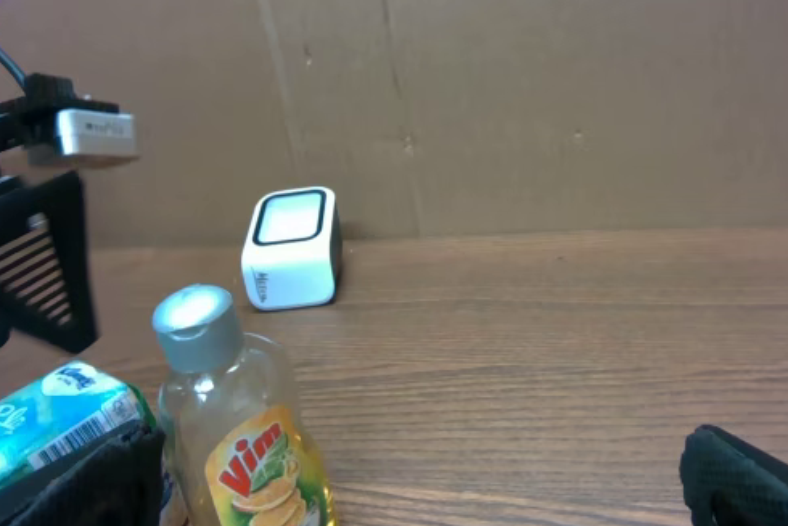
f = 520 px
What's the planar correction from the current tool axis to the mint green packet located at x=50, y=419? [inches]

left by 6.8 in; down by 3.6 in

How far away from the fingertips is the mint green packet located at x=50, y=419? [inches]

8.8 in

